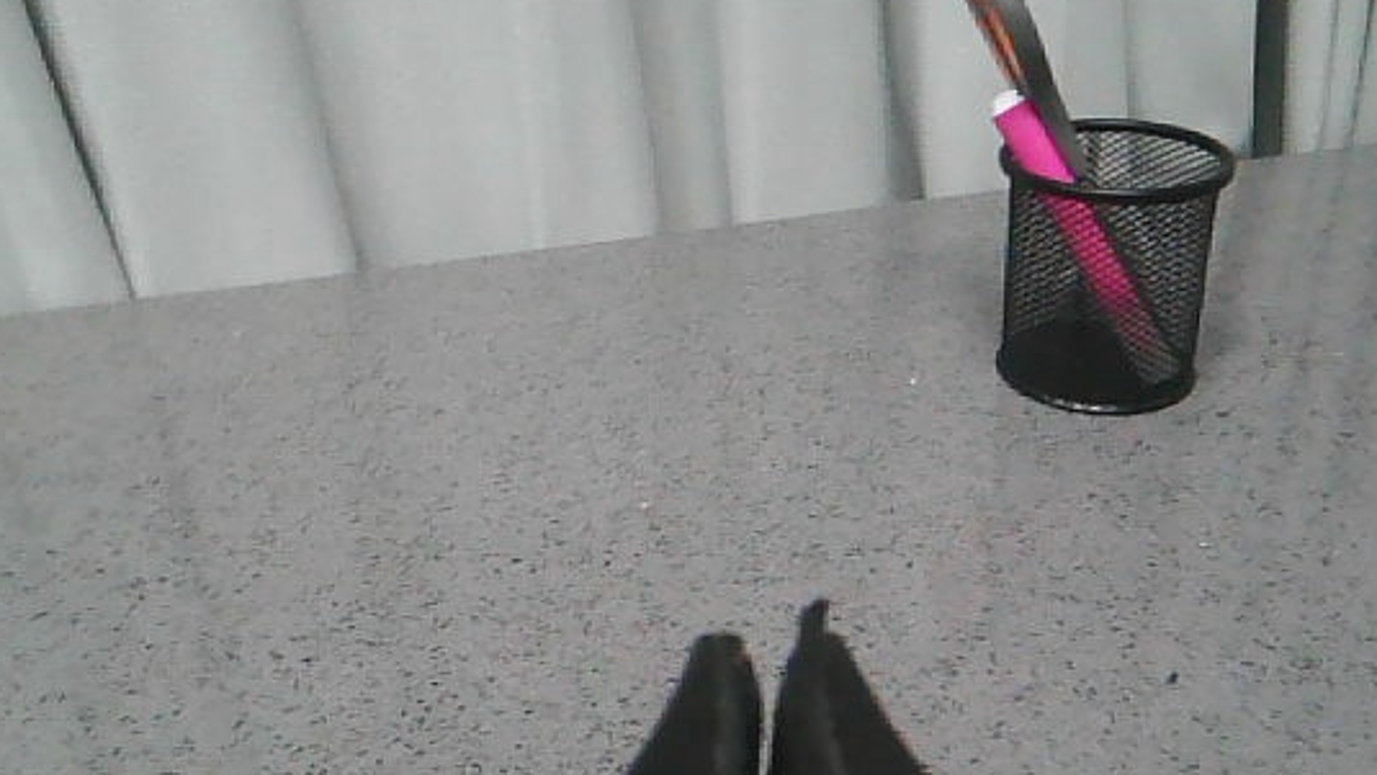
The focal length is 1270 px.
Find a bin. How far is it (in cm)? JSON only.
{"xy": [1115, 261], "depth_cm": 48.0}
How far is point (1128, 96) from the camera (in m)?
0.772
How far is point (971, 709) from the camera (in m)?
0.365
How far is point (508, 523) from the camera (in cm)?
45.1
